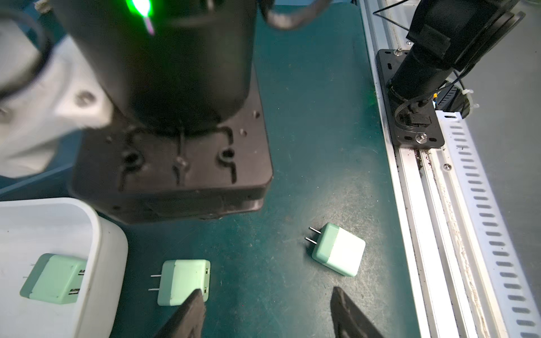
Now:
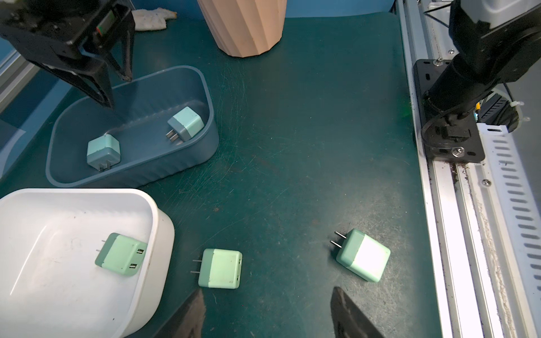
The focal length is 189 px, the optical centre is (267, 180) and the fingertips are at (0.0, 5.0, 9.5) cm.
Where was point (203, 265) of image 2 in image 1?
[162, 281]
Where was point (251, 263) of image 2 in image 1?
[221, 270]
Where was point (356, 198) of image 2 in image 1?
[329, 190]
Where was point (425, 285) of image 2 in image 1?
[399, 273]
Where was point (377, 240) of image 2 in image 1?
[351, 232]
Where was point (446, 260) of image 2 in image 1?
[417, 245]
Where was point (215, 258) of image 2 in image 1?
[177, 271]
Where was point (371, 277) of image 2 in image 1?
[348, 271]
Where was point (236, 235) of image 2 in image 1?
[202, 241]
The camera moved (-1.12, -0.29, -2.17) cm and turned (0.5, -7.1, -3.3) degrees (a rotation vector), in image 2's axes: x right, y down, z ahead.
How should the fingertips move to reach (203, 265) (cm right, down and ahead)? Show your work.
In image 1: (162, 281)
Lens distortion: small
With the camera's turn undone = (162, 281) rotated by (-0.5, 7.1, 3.3) degrees = (185, 272)
Shift in x = 185 - 203 = -18 px
Pixels from centre = 185 - 267 = -82 px
Depth = (focal length * move right - pixels from centre * move ahead) / shift = (189 * (-1.12) - (-82) * (-2.17)) / (-18) = (-211.68 - 177.94) / (-18) = -389.62 / (-18) = 21.6 cm
Right of the camera ~ -7.3 cm
Down from the camera ~ 9.1 cm
Offset = (right, down, depth) - fingertips = (-7.3, 9.1, 21.6) - (0.0, 5.0, 9.5) = (-7.3, 4.1, 12.1) cm
Between the fingers? no
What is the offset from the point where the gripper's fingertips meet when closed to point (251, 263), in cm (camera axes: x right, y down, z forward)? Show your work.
In image 1: (221, 270)
Lens distortion: small
With the camera's turn undone = (221, 270) rotated by (-0.5, 7.1, 3.3) degrees = (240, 268)
Shift in x = 240 - 251 = -11 px
Pixels from centre = 240 - 267 = -27 px
Depth = (focal length * move right - pixels from centre * move ahead) / shift = (189 * (-1.12) - (-27) * (-2.17)) / (-11) = (-211.68 - 58.59) / (-11) = -270.27 / (-11) = 24.6 cm
Right of the camera ~ -2.0 cm
Down from the camera ~ 10.0 cm
Offset = (right, down, depth) - fingertips = (-2.0, 10.0, 24.6) - (0.0, 5.0, 9.5) = (-2.0, 5.0, 15.1) cm
Between the fingers? no
